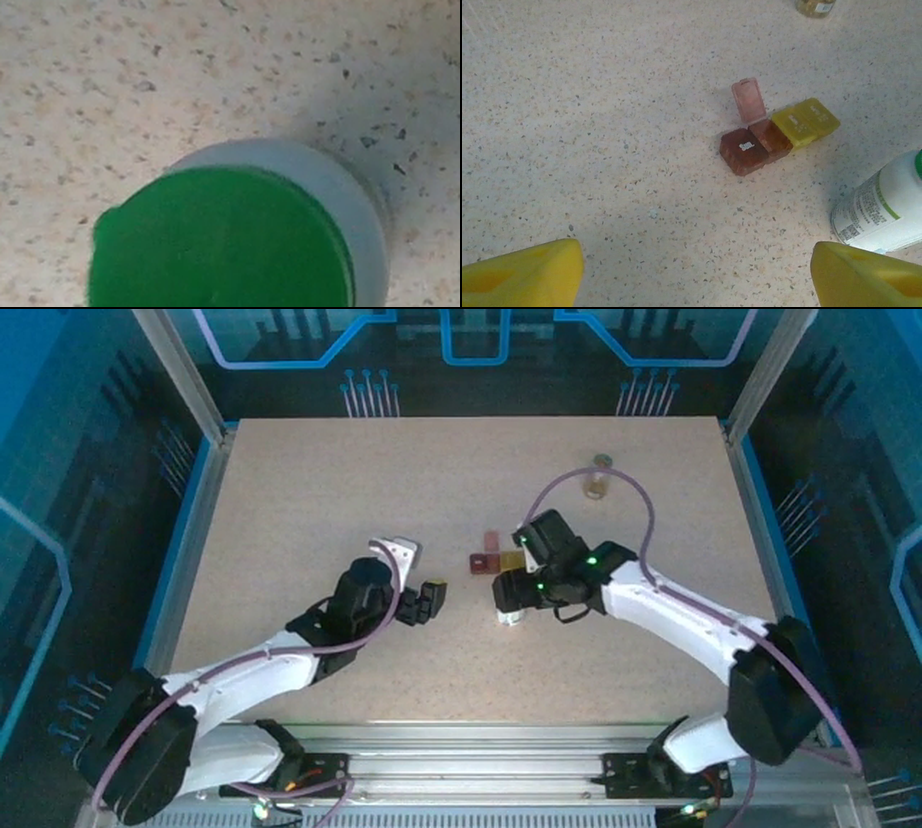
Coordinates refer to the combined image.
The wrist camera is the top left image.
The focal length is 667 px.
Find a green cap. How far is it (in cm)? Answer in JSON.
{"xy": [221, 300], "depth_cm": 9.5}
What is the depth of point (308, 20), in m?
0.200
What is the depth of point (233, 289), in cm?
9.4
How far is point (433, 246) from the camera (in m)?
0.191
